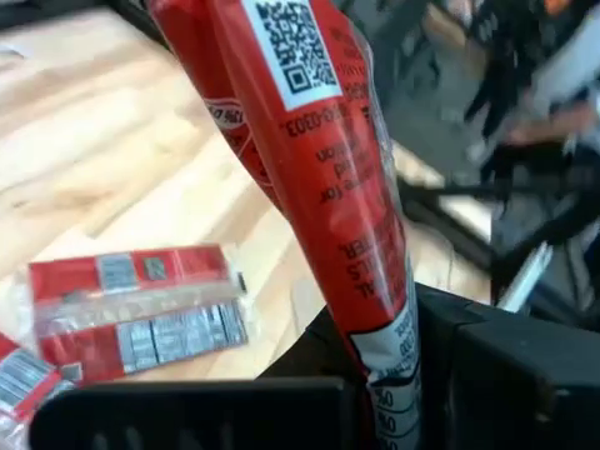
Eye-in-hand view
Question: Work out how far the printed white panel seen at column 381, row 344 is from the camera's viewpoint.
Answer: Roughly 6.4 cm

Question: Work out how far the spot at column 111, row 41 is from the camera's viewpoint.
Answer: Roughly 59.8 cm

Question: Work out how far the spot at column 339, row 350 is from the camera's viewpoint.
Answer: Roughly 6.6 cm

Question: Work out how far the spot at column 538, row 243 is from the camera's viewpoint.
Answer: Roughly 58.3 cm

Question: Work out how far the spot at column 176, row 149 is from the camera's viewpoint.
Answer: Roughly 53.0 cm

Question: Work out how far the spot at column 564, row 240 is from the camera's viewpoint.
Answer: Roughly 56.2 cm

